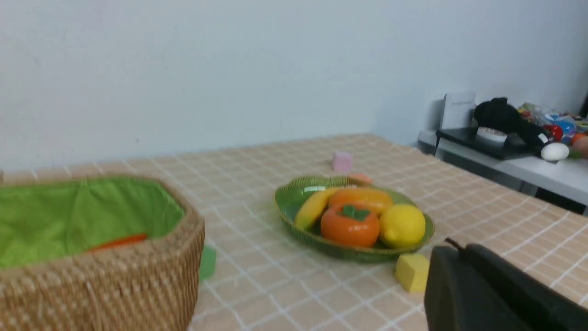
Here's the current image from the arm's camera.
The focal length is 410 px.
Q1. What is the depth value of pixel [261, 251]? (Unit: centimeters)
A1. 55.1

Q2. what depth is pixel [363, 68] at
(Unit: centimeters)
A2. 111.4

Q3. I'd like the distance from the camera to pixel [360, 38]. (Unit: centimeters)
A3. 106.7

